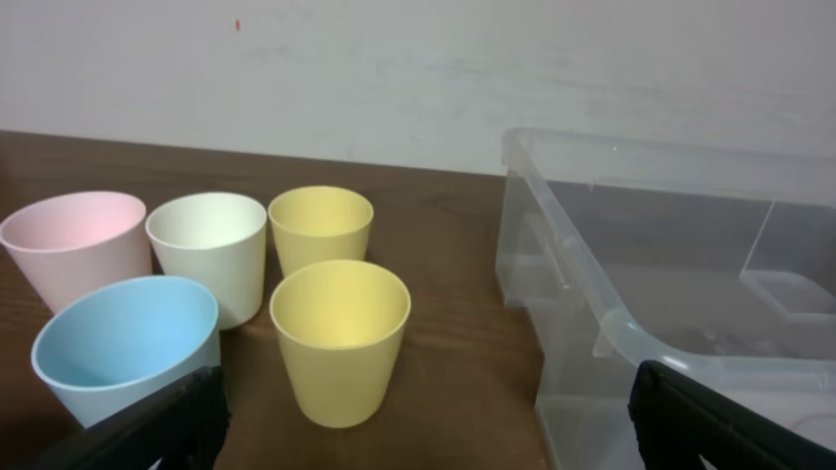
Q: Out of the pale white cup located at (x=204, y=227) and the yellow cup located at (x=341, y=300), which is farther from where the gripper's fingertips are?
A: The pale white cup.
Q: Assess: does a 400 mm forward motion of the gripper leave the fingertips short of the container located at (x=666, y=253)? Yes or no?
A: No.
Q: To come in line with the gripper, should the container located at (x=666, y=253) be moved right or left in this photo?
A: Left.
